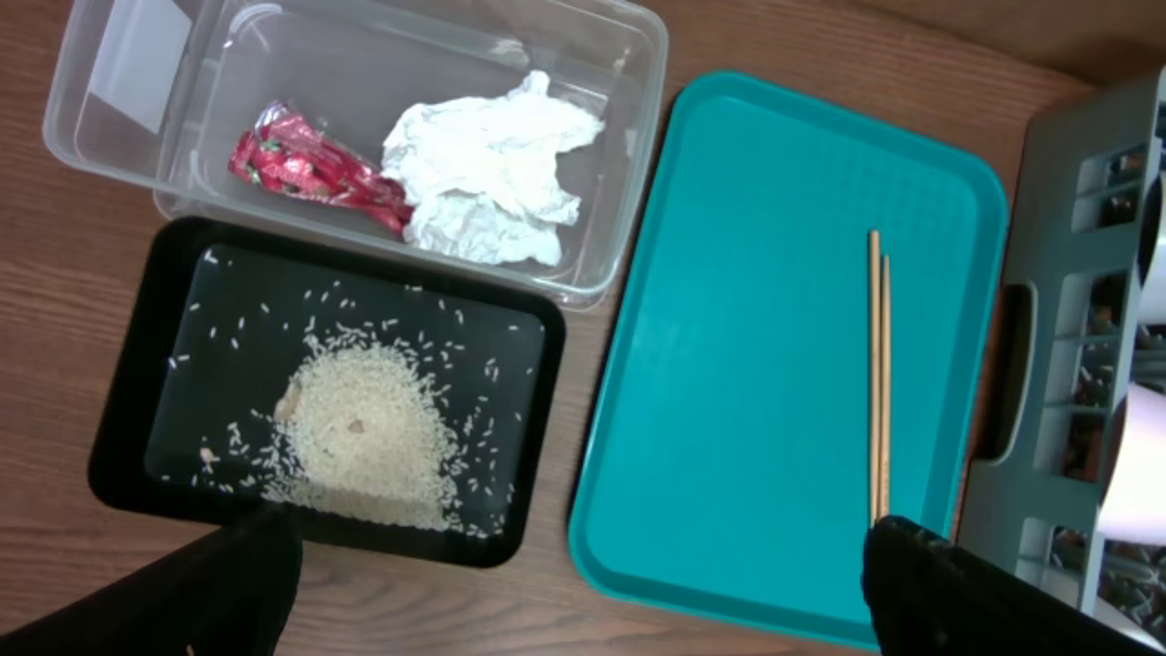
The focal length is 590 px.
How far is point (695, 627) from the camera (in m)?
0.452
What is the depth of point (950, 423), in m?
0.489
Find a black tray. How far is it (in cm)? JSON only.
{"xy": [146, 401], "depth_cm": 39.0}
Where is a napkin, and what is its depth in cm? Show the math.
Position in the image: (489, 174)
Endpoints: (389, 134), (558, 181)
Size in the image = sqrt((558 - 389)**2 + (181 - 134)**2) = 175 px
Actual size ~ 12.1 cm
Depth = focal length * actual size / size in the image = 590 * 12.1 / 175 = 40.8 cm
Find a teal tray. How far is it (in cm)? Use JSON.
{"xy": [767, 365], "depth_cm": 47.2}
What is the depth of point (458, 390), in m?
0.431
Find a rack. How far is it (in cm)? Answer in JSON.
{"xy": [1075, 237], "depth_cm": 46.1}
